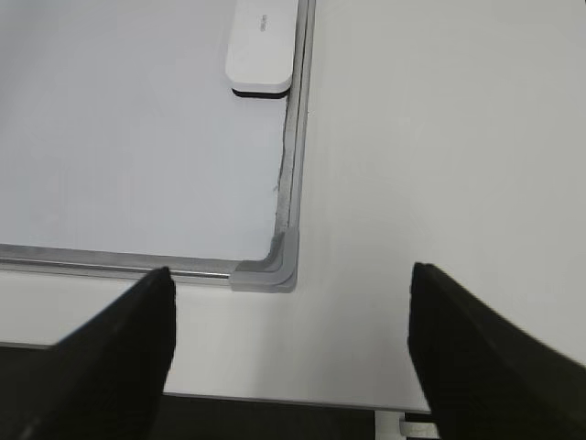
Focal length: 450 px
Guess how far pixel (55,288) is from the lens. Roughly is fine.
33 cm
In this image, is pixel (369,16) over 100 cm away from the camera?
No
Check: pixel (88,221) nearer than 60 cm to camera?
Yes
What's the depth to pixel (537,110)? Roughly is fine.
41 cm
Can you estimate how far pixel (55,288) is from pixel (445,353)? Roughly is fine.
31 cm
